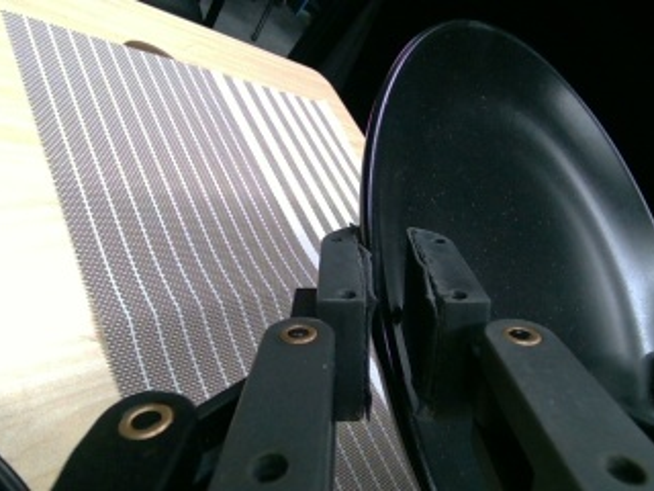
<question>How long would a straight line from pixel (117, 238) to pixel (5, 279) be in centimeters? Leave out the unit.</question>
<answer>5.5</answer>
<question>what depth is pixel (475, 246) at
In centimeters, please. Leave out the unit.</question>
<answer>18.1</answer>
<question>I need the actual distance from pixel (291, 46) to pixel (475, 246), not the on-screen one. In centimeters, please. Leave out the unit.</question>
<answer>207.6</answer>
<question>depth of pixel (117, 238)
In centimeters, please. Leave out the unit.</question>
<answer>23.9</answer>
